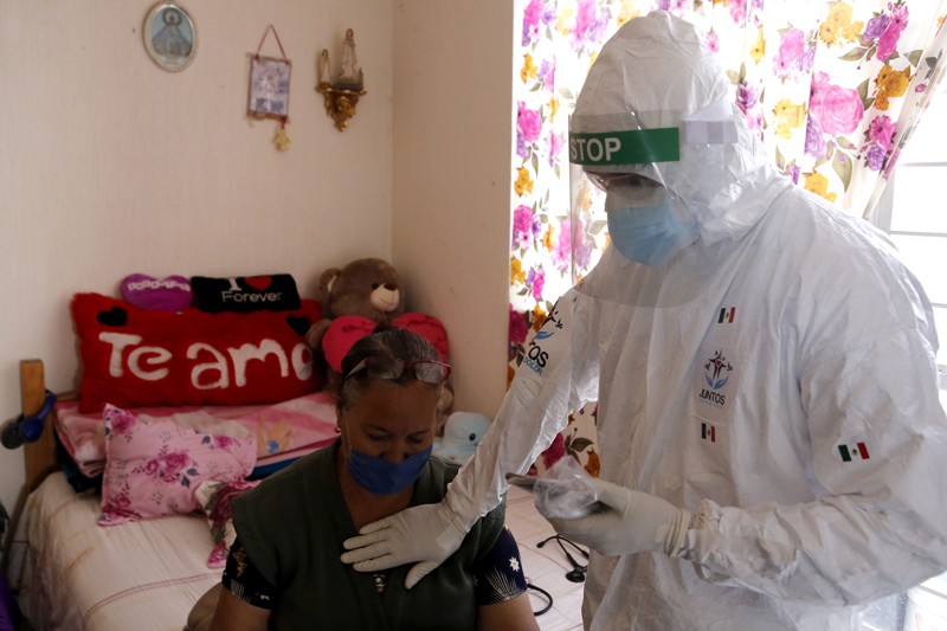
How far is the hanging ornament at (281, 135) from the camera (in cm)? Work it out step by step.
Edge pixels: (278, 123), (285, 151)
True size: about 11.2 cm
Size in pixels = sqrt((285 - 278)^2 + (151 - 123)^2) = 29 px
Focal length: about 770 px
Distance = focal length * true size / size in pixels = 770 * 11.2 / 29 = 297.4 cm
